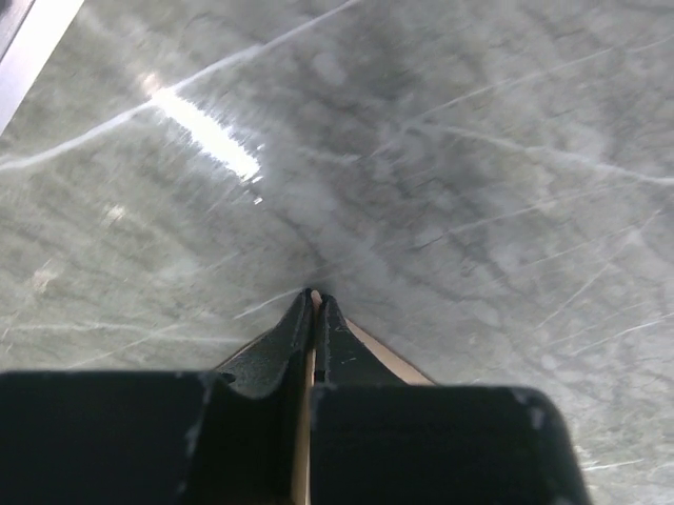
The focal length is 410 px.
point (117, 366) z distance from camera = 169 mm.
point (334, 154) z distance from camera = 124 mm.
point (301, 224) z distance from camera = 136 mm.
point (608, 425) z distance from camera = 190 mm.
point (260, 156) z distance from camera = 125 mm.
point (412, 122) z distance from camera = 120 mm.
